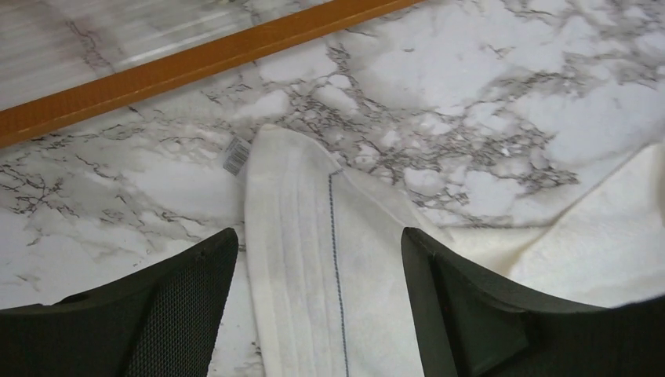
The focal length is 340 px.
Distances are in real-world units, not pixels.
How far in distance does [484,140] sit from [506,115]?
0.030 m

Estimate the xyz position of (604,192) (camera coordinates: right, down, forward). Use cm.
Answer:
(27.0, 0.0, 33.8)

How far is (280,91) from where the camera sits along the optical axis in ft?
0.844

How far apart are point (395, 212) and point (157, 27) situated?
8.91 inches

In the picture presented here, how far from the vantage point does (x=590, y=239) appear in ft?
1.127

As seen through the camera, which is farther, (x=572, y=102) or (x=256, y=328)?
(x=572, y=102)

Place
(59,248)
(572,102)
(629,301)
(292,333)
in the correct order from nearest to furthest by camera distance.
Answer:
(59,248) < (292,333) < (572,102) < (629,301)

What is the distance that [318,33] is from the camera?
23.5 cm

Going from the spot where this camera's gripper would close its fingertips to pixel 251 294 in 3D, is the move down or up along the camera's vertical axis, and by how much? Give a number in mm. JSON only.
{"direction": "down", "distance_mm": 65}

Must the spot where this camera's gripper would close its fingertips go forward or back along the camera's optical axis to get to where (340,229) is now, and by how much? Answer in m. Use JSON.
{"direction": "forward", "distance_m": 0.135}

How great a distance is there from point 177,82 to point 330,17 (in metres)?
0.111

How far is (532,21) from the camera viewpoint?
29.3 cm

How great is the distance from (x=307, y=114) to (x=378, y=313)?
0.604 ft

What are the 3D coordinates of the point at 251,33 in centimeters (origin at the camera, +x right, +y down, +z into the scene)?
(-5.7, -10.7, 22.7)

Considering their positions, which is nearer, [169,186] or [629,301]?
[169,186]

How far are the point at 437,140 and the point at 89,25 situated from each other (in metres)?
0.268

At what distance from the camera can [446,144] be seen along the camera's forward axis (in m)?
0.293

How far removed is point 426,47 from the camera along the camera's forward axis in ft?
0.906

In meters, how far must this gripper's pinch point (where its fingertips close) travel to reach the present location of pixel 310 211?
0.128

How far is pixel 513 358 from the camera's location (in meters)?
0.060

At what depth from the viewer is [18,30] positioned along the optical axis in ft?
0.707

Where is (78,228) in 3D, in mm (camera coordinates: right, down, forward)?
(-185, 25, 242)

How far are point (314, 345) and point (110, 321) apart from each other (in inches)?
10.11

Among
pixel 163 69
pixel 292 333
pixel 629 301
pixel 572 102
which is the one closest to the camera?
pixel 163 69

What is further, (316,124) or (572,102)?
(572,102)

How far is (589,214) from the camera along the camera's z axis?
13.33 inches

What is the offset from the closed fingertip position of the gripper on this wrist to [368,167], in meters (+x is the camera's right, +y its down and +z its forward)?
(0.034, -0.039, 0.132)
